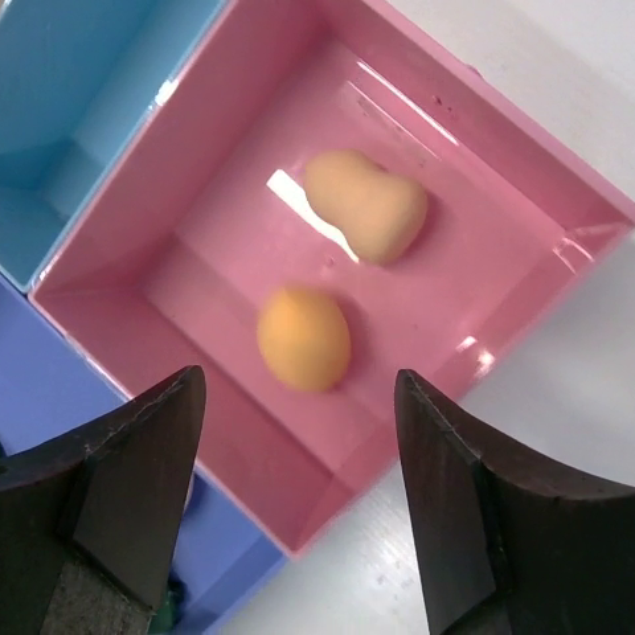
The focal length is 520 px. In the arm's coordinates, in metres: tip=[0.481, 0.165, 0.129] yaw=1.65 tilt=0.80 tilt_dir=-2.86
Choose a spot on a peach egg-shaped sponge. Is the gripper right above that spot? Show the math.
Peach egg-shaped sponge: at (303, 331)
Where the gripper would land: (341, 341)
Offset right in the image: about -0.015 m
Offset up in the image: about 0.005 m
Image right, in the arm's axes = (cos(yaw), sin(yaw)) = (cos(1.65), sin(1.65)) = (-0.079, 0.997)
Image up, in the arm's axes = (-sin(yaw), cos(yaw)) = (-0.997, -0.079)
Move = offset right * image right + offset up * image up = -0.015 * (-0.079, 0.997) + 0.005 * (-0.997, -0.079) = (-0.004, -0.015) m
Target = tip + move = (0.481, 0.165) + (-0.004, -0.015) = (0.477, 0.150) m
Length of the move = sqrt((-0.004)^2 + (-0.015)^2) = 0.016 m
Lined up (within 0.02 m)? 0.016 < 0.02, so yes
